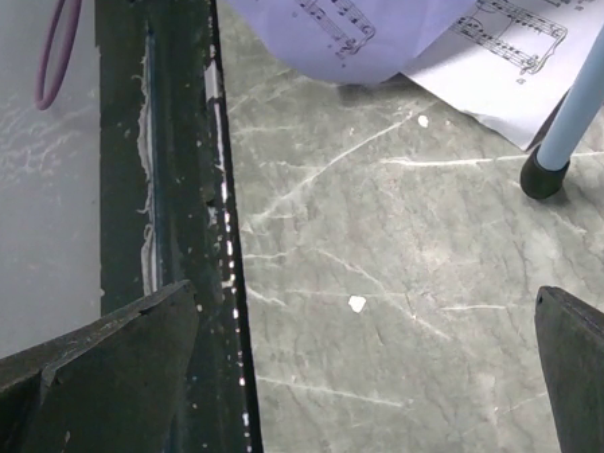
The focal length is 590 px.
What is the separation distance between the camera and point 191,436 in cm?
35.0

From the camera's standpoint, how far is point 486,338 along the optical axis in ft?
0.87

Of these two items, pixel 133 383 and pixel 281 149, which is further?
pixel 281 149

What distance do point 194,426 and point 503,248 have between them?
207 mm

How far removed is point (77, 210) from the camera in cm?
47.8

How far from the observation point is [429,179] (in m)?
0.31

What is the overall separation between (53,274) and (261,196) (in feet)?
0.65

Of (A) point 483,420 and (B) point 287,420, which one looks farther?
(B) point 287,420

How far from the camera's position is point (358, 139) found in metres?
0.34

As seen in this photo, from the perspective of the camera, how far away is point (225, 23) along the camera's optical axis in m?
0.45

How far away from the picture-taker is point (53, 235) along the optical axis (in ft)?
1.60

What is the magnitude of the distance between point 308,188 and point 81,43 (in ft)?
1.02

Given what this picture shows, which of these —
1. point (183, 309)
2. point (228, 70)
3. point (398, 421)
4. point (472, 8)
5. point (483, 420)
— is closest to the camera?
point (183, 309)

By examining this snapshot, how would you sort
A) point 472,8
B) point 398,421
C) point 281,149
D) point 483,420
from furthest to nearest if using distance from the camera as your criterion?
point 281,149 → point 472,8 → point 398,421 → point 483,420

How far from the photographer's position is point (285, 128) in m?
0.38

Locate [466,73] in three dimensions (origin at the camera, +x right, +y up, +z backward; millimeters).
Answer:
(87, 82, -301)

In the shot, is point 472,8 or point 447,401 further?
point 472,8

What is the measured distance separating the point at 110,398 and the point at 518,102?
0.788 feet

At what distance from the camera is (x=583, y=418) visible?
0.11m

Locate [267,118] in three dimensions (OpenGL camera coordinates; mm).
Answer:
(-22, 71, -391)

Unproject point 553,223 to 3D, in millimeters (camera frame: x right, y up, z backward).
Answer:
(118, 1, -261)

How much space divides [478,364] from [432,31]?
0.17 metres

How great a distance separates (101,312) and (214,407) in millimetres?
127
